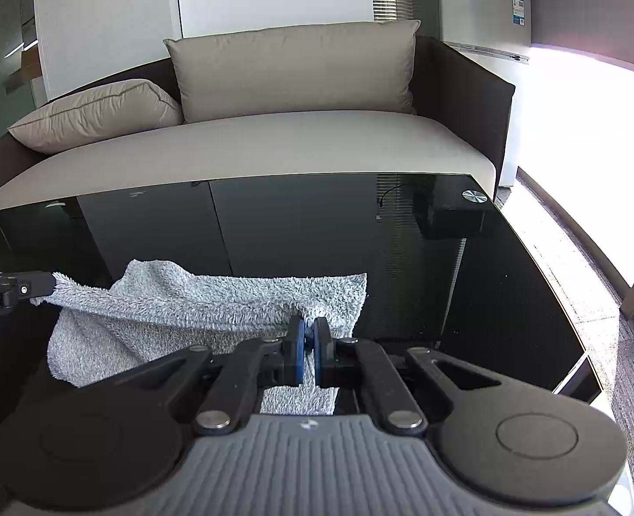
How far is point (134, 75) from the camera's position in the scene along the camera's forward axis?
45.66 inches

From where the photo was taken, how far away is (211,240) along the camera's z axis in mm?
384

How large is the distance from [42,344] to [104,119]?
118.2 cm

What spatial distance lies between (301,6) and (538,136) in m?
1.250

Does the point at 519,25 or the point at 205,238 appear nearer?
the point at 205,238

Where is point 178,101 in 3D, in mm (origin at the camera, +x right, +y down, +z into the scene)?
(-611, -686, 1221)

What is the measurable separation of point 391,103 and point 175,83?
907 mm

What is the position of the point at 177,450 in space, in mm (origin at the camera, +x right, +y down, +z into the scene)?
(-24, 34, 46)

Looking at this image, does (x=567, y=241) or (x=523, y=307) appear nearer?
(x=523, y=307)

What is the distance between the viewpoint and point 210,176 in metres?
0.629

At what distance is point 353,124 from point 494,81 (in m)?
0.419

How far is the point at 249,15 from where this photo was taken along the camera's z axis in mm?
1155

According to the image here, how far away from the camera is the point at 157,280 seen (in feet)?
1.032

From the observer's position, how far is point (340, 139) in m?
0.774

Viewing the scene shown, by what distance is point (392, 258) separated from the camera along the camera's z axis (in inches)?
13.18

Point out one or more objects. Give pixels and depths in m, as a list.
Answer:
- round metal disc (475, 196): 0.433 m
- beige sofa (247, 146): 0.775 m

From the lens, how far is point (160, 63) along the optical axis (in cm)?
113.4

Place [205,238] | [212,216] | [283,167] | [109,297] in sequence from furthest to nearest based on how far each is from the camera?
[283,167] → [212,216] → [205,238] → [109,297]
